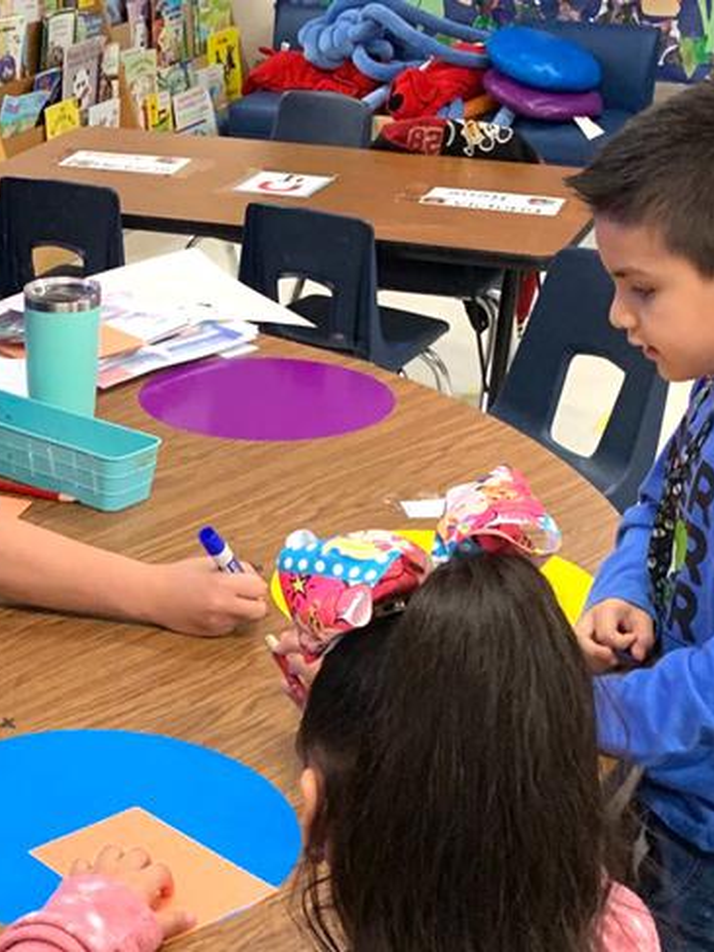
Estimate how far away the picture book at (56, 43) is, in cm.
577.0
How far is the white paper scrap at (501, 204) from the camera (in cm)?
356.4
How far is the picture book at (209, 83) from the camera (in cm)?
696.5
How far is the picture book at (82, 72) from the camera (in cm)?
595.3
